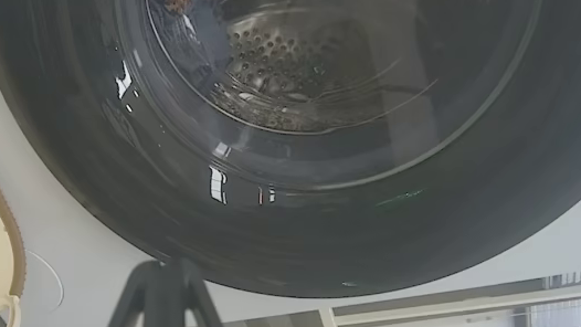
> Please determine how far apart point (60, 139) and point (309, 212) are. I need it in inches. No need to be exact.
8
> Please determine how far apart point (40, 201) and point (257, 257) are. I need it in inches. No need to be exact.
8
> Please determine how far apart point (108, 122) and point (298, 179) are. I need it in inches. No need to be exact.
7
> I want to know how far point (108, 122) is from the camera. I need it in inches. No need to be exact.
16
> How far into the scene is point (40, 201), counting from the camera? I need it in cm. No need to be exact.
48
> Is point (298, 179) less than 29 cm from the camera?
no
